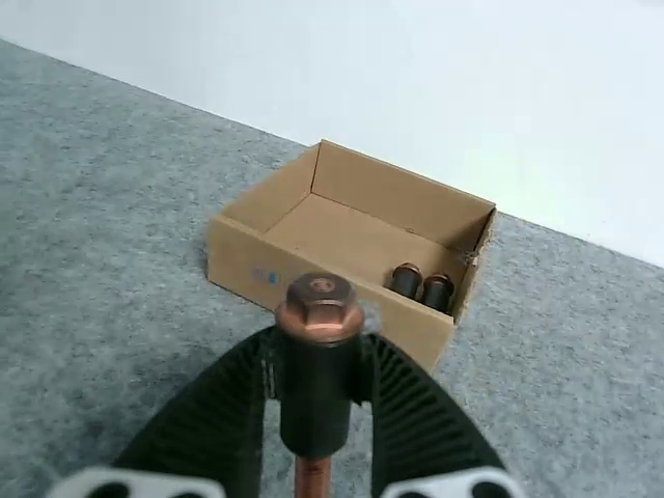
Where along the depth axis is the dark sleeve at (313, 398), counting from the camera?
Somewhere near 113 mm.
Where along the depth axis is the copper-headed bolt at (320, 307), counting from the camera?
Somewhere near 108 mm.
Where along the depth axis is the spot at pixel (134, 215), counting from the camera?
Somewhere near 340 mm.
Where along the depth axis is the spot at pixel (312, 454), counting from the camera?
Somewhere near 121 mm.
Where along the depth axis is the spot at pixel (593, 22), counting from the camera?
Somewhere near 365 mm.
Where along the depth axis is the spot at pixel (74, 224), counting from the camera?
Somewhere near 318 mm.
